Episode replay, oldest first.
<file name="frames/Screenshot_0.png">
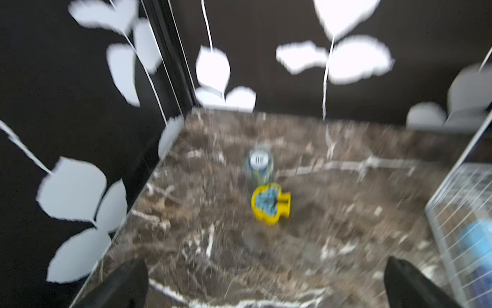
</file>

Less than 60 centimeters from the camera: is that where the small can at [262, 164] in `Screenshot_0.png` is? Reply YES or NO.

YES

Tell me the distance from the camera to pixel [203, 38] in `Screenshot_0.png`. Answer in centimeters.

around 44.3 centimeters

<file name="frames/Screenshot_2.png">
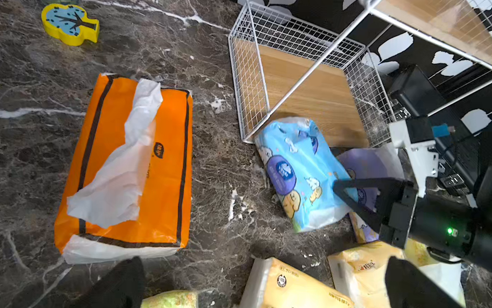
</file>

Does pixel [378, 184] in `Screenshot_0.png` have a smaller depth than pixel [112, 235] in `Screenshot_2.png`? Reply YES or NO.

NO

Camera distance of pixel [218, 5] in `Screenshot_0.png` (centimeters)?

around 39.2 centimeters

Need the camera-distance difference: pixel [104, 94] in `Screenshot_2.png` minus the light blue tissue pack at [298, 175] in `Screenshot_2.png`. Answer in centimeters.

around -8.4 centimeters

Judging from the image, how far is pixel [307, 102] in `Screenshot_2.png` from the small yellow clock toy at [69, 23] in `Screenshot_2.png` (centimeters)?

around 36.5 centimeters

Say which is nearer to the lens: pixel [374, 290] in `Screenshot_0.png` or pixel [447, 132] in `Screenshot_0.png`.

pixel [374, 290] in `Screenshot_0.png`

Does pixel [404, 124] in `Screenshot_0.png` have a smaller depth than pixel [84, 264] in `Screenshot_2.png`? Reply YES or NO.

NO

